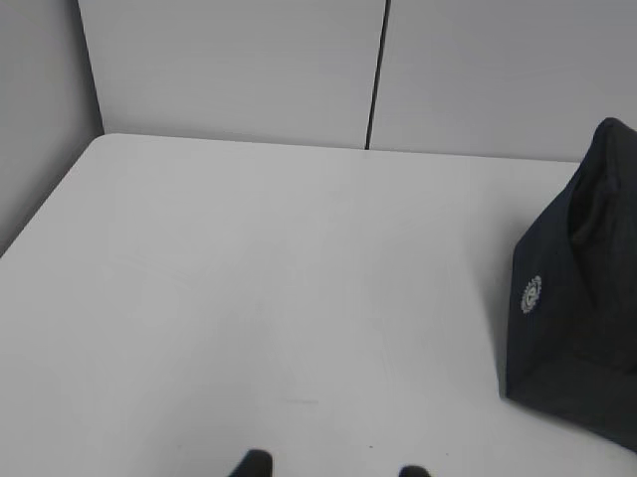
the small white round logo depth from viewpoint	0.361 meters.
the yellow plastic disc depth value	Yellow plastic disc not found.
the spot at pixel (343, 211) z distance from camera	0.509 meters.
